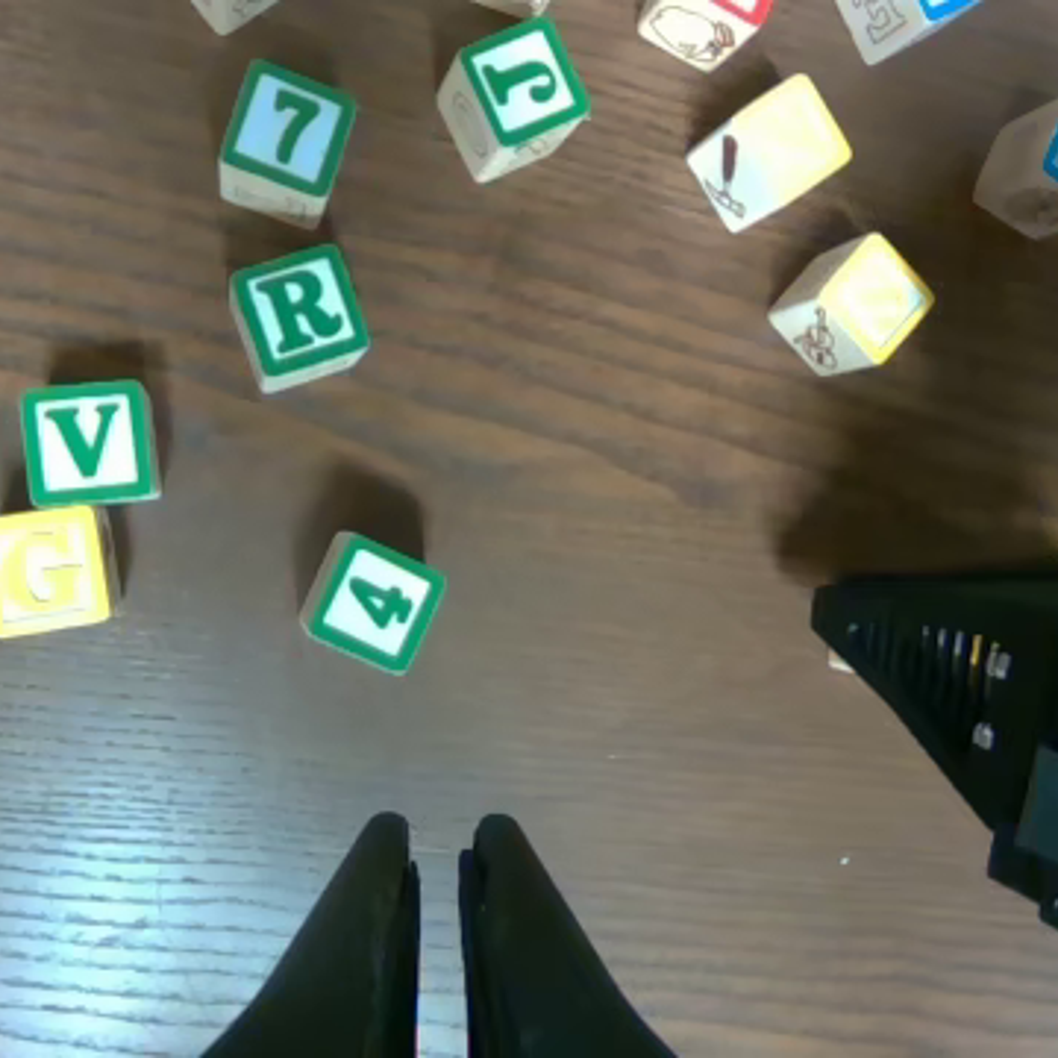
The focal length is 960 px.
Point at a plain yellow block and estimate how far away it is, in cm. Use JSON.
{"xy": [45, 545], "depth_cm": 24.1}
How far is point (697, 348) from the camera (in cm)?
31.0
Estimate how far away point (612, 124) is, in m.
0.303
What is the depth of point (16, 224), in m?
0.267
